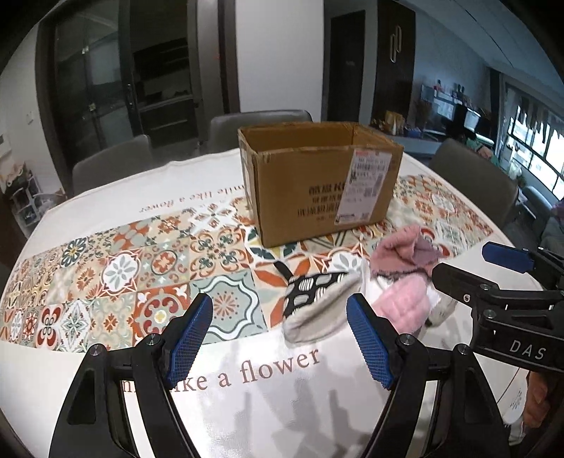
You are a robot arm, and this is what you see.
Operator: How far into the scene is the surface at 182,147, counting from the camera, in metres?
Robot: 2.653m
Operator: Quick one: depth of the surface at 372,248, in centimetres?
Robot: 32.6cm
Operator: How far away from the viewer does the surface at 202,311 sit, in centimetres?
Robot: 9.9cm
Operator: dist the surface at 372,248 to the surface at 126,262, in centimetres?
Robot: 41.8cm
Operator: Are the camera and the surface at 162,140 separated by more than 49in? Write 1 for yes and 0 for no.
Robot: 1
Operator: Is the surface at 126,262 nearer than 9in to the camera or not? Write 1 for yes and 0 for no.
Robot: 0
